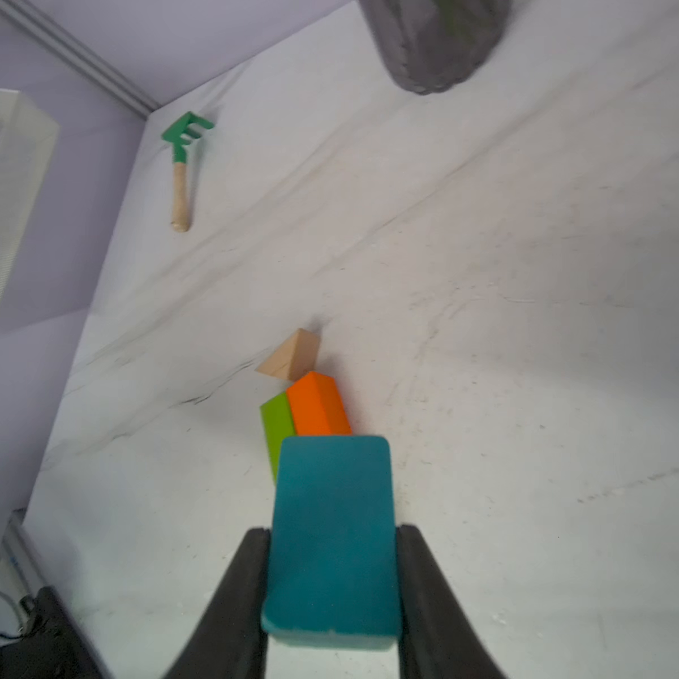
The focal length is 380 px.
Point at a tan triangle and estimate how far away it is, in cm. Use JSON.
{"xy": [291, 361], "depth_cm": 30.5}
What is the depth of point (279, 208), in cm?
41.0
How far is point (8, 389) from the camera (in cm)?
63.4
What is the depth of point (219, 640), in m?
0.06
